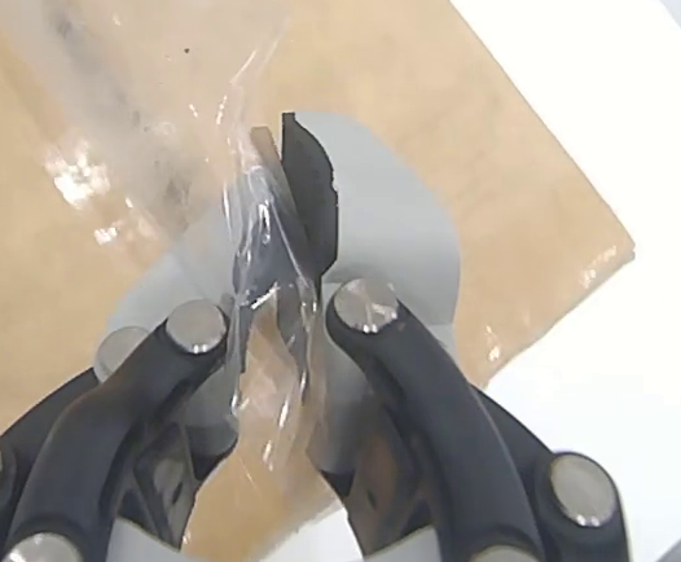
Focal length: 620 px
- point (404, 415) range from camera: 8.0 cm.
- range point (364, 207) to point (669, 247): 39.1 cm.
- point (364, 207)-point (628, 75) closer to camera: Point (364, 207).
